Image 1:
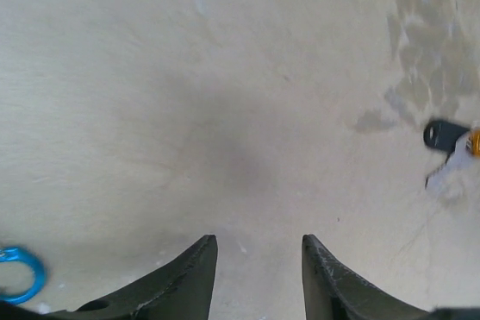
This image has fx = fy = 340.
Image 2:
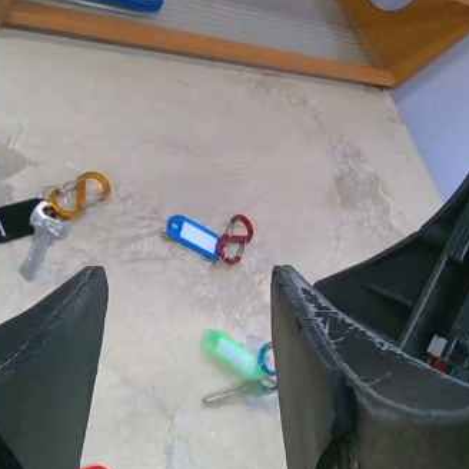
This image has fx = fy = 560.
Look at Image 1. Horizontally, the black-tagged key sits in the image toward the right.
